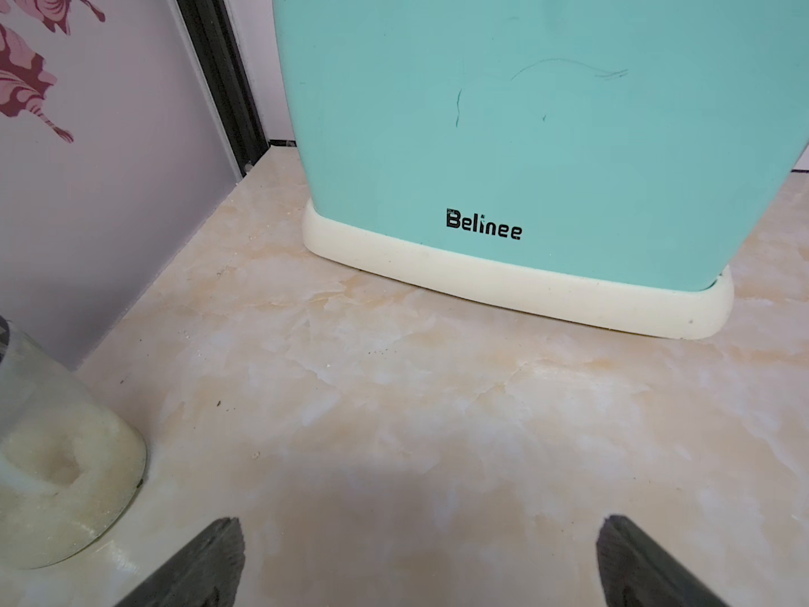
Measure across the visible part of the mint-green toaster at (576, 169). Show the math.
Actual size: about 23.4 cm
Edges: (304, 169), (790, 169)
Apparent size = 790 - 304 = 486 px
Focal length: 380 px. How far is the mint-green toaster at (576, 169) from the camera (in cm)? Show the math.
Distance = focal length * actual size / apparent size = 380 * 23.4 / 486 = 18.3 cm
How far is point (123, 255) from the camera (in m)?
0.320
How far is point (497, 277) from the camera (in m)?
0.225
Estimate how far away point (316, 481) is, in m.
0.183
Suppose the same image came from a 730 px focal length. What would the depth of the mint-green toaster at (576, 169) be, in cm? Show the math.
Distance = focal length * actual size / apparent size = 730 * 23.4 / 486 = 35.1 cm
